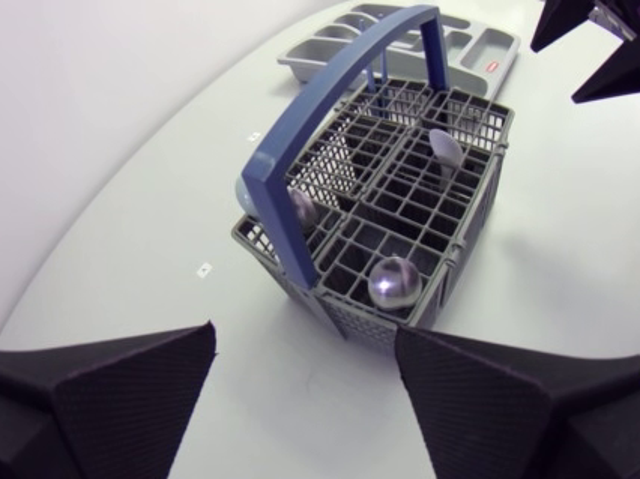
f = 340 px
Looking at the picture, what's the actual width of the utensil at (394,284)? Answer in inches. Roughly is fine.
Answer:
1 inch
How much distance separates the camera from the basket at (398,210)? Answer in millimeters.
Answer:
218 millimeters
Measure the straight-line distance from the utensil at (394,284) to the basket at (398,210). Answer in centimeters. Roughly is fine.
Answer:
6 centimeters
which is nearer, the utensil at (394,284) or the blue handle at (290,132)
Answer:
the blue handle
